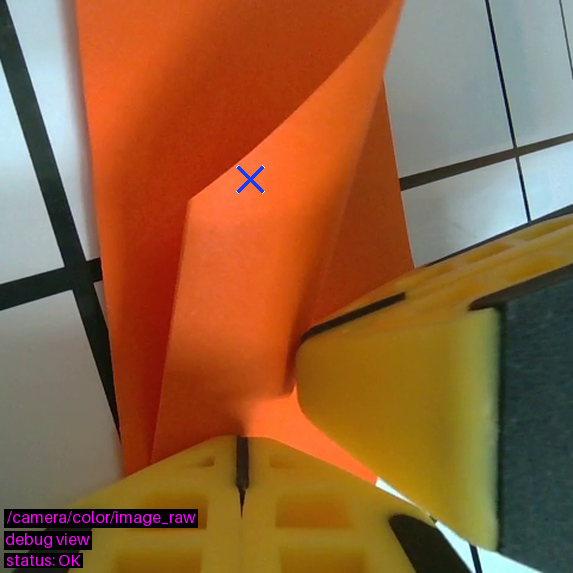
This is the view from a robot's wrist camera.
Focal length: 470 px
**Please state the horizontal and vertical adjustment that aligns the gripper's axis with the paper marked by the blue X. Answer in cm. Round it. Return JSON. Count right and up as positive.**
{"right_cm": 0, "up_cm": 5}

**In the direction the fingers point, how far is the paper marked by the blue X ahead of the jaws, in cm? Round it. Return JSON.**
{"result_cm": 1}

